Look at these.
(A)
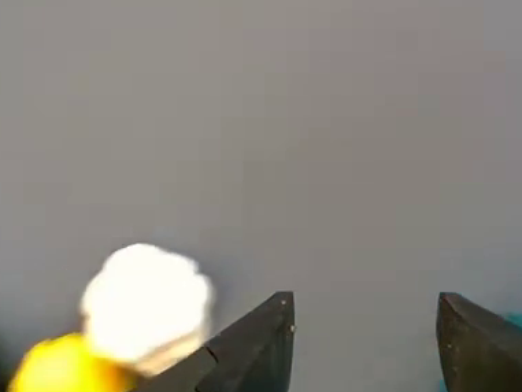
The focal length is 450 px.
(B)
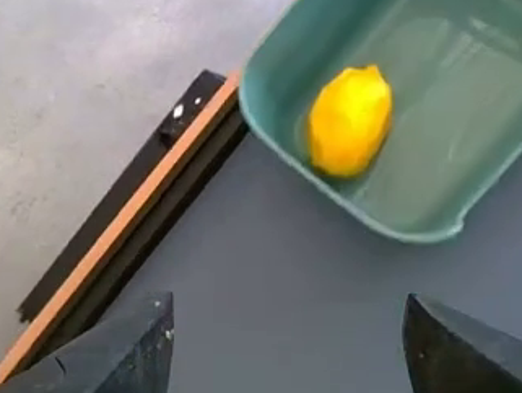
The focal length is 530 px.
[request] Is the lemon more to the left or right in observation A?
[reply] left
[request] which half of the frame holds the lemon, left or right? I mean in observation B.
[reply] right
